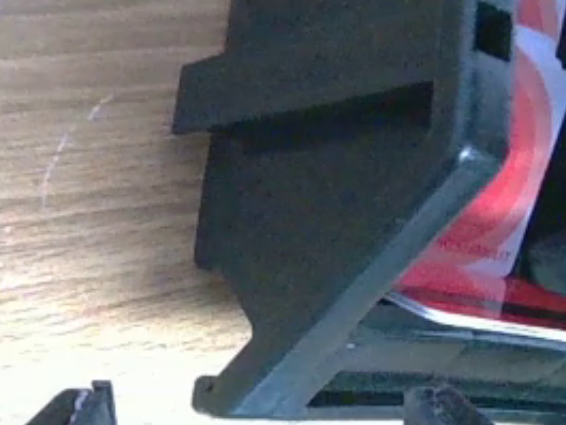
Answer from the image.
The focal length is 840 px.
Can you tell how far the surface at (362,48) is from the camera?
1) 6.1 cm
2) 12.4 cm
2
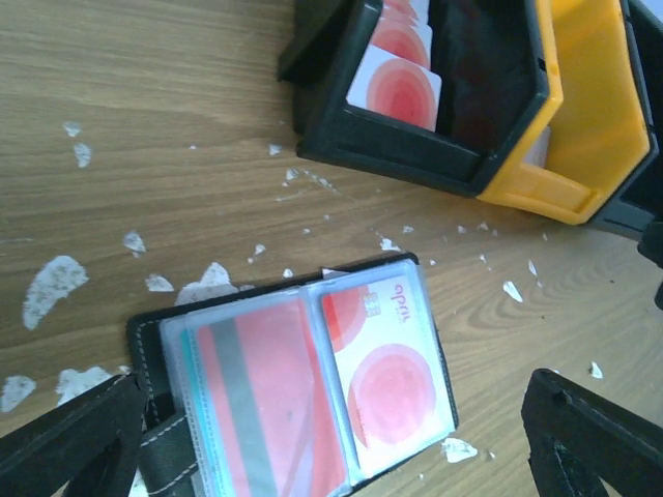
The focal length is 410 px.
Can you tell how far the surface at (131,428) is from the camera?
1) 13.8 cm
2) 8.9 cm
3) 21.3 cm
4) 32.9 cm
2
